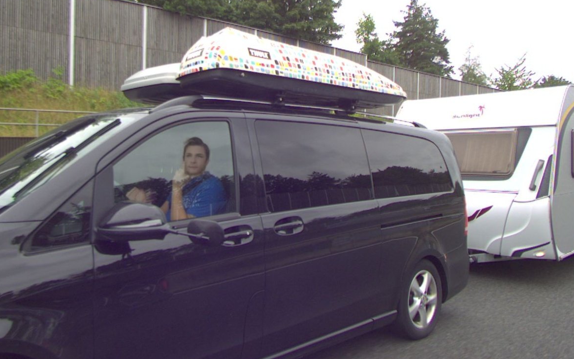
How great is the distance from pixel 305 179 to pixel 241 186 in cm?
54

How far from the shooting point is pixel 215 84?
12.8 feet

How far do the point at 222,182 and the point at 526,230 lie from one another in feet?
15.6

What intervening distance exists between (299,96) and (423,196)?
1498mm

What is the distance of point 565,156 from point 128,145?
5.13 meters

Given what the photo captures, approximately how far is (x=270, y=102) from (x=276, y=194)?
617 mm

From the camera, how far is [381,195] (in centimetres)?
387

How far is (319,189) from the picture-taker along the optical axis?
10.8 feet

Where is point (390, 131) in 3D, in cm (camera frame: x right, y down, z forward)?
(86, -39, 420)

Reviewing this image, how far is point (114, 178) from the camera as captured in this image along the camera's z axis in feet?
9.74

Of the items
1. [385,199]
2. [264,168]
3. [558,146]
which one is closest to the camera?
[264,168]

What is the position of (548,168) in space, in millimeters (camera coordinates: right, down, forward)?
(3104, -133, 6158)

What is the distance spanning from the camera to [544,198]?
6.14m

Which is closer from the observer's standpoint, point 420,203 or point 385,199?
point 385,199

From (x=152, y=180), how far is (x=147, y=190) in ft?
0.27

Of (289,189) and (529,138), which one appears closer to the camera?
(289,189)

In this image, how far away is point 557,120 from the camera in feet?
20.6

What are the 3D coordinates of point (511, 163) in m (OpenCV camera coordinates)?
(2.89, -0.21, 6.63)

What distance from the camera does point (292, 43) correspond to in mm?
3366

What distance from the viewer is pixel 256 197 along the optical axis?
3.34 m

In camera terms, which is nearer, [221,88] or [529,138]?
[221,88]

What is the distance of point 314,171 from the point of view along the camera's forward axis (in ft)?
10.9

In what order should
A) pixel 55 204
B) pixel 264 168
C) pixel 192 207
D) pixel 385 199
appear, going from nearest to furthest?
pixel 55 204
pixel 264 168
pixel 385 199
pixel 192 207
